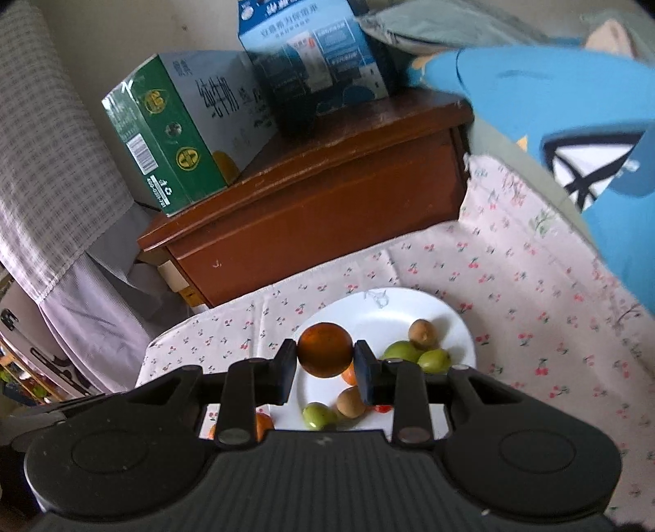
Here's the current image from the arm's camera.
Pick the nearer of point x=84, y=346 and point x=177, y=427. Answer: point x=177, y=427
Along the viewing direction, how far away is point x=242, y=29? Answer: 43.3 cm
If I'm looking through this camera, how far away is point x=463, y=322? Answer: 26.1 cm
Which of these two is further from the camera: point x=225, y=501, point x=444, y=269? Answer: point x=444, y=269
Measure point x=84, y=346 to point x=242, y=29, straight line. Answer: 76.5 cm
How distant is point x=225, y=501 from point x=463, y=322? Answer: 26.7 cm
